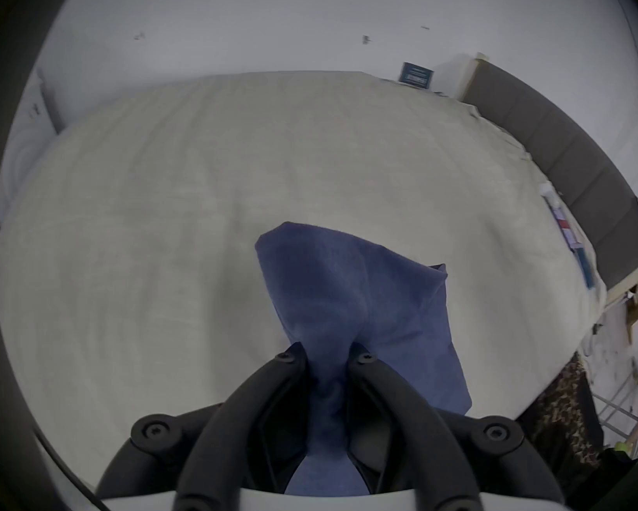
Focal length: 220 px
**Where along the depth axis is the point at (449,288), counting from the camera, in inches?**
10.2

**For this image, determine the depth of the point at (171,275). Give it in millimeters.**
219

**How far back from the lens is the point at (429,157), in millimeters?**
407

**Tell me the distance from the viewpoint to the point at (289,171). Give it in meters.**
0.320

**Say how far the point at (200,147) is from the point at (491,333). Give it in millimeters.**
554

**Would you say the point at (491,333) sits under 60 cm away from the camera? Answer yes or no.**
Yes

